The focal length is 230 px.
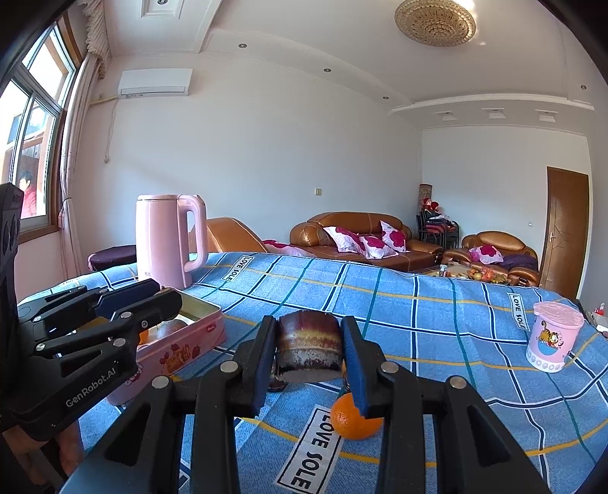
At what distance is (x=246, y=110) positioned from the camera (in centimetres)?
216.3

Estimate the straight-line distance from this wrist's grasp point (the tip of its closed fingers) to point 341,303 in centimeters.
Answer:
28.4

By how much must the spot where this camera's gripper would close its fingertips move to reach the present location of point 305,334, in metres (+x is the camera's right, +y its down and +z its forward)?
(-0.002, -0.003, -0.025)

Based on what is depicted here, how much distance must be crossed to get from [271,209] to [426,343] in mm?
2487

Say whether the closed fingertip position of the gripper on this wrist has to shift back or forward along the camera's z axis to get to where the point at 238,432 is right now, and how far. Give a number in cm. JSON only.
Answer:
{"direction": "forward", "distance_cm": 2.9}

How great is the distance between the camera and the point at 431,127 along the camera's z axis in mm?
3639

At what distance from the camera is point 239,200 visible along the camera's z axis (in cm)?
238.4

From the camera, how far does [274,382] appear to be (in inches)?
8.34

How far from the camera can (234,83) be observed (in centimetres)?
198.4

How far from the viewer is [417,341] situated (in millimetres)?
302

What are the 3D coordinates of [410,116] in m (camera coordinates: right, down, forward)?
(1.898, -2.667, 3.376)

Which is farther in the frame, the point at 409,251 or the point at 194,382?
the point at 409,251

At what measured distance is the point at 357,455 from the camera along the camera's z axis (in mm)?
139

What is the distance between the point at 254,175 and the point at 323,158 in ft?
3.27

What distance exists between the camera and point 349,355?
9.5 centimetres

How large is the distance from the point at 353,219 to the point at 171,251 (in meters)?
2.73

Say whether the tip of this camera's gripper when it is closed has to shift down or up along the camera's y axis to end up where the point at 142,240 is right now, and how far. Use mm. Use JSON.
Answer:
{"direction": "up", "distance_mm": 82}

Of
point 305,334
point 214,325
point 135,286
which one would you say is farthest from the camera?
point 214,325

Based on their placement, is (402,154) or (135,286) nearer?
(135,286)

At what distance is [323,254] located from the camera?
7.267 ft

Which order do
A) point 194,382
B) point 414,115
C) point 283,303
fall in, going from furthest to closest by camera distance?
point 414,115 → point 283,303 → point 194,382

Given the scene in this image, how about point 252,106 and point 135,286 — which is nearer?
point 135,286

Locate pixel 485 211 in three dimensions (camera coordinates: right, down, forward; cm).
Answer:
(307.0, -85.6, 308.4)

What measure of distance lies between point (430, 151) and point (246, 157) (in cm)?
362.4

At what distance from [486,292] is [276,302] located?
418mm

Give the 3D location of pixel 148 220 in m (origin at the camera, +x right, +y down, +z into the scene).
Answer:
(-0.339, -0.088, 0.409)

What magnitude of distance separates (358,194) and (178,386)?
3434 millimetres
